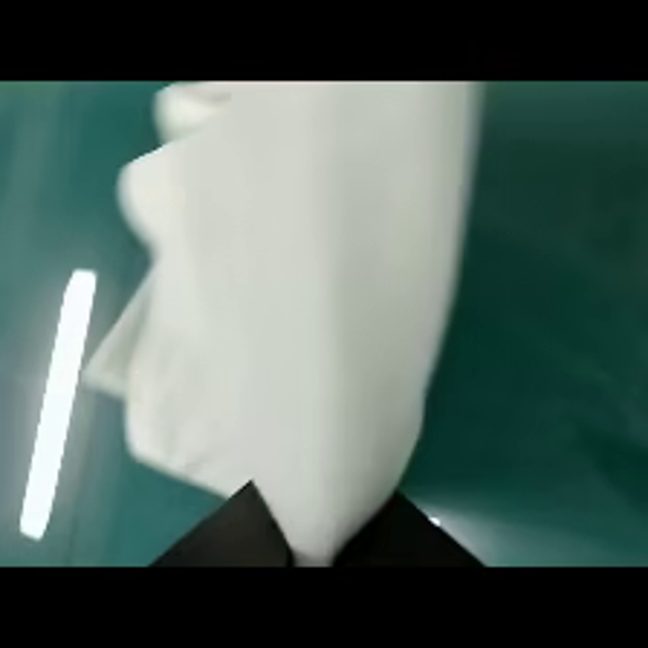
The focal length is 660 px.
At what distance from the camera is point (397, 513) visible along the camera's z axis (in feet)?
0.402

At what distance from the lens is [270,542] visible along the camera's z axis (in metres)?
0.115

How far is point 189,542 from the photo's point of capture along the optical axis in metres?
0.114
